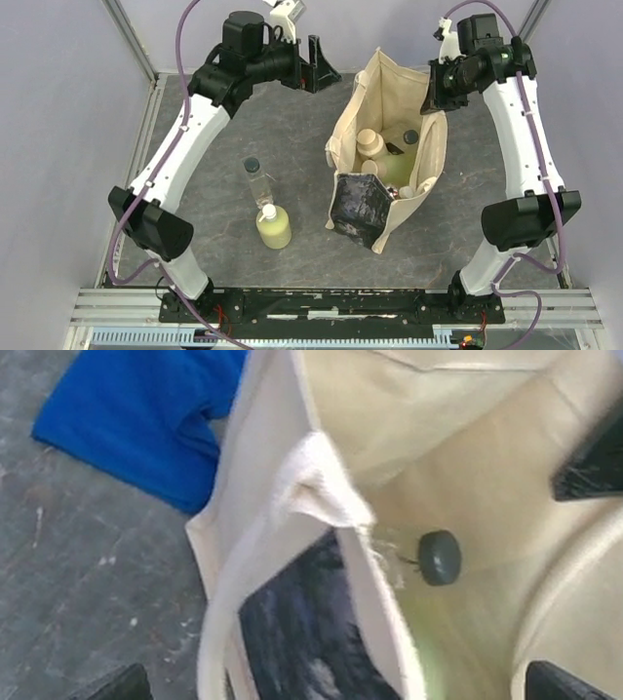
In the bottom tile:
1. Measured only along the gripper's pointing direction, how far away from the fingertips is the bag at (466, 407) (centimetres)? Digits only.
22.3
2. Estimate how far the bag at (466, 407) sits to the left or right of the gripper tips. I need it in centimetres.
right 7.2
